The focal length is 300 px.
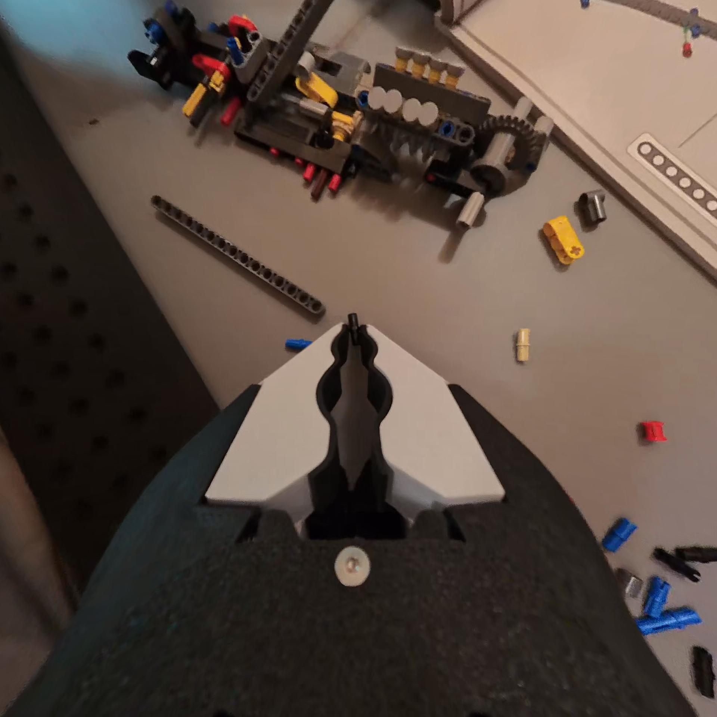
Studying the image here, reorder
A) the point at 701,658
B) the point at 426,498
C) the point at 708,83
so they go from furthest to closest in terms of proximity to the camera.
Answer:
the point at 708,83 → the point at 701,658 → the point at 426,498

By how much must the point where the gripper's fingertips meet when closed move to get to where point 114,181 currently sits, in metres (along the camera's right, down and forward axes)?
(-0.147, -0.092, 0.030)

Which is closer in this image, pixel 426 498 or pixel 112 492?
pixel 426 498

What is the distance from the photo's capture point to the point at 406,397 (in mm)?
91

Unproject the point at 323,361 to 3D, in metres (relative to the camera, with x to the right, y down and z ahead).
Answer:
(-0.012, 0.001, 0.106)

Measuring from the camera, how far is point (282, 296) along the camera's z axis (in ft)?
0.542

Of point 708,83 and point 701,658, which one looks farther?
point 708,83

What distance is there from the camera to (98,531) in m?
0.142

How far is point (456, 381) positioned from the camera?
15.1 cm

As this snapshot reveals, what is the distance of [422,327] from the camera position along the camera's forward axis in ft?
0.511

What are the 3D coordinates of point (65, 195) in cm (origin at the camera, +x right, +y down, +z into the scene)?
(-16.4, -9.2, 16.9)

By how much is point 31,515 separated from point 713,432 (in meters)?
0.344

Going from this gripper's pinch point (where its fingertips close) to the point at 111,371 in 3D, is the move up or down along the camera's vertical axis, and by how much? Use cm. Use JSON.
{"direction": "down", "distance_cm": 2.2}

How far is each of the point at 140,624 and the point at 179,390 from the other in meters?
0.125

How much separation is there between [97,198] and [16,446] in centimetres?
14.5

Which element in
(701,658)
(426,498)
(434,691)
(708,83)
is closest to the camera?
(434,691)

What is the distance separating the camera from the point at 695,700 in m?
0.128

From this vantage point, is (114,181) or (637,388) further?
(114,181)

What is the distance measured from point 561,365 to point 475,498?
0.375 ft

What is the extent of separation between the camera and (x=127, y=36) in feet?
0.628

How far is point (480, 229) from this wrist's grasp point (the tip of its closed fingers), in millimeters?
83

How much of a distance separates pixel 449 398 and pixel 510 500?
0.032 meters

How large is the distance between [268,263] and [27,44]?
0.231 meters

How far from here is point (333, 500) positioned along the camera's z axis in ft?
0.497

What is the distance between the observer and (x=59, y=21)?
0.198 meters

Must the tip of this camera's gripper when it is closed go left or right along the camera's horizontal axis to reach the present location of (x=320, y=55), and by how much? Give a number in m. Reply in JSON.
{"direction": "left", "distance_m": 0.020}

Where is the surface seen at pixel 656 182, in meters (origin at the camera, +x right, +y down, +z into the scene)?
(0.145, -0.086, 0.146)
